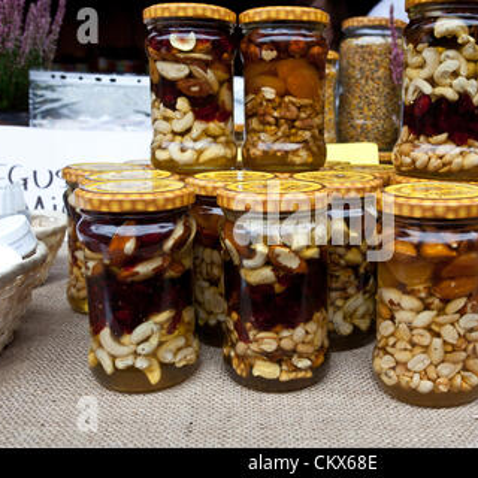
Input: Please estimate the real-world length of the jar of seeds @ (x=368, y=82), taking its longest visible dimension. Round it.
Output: 11 centimetres
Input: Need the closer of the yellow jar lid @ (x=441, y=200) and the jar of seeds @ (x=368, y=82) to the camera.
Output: the yellow jar lid
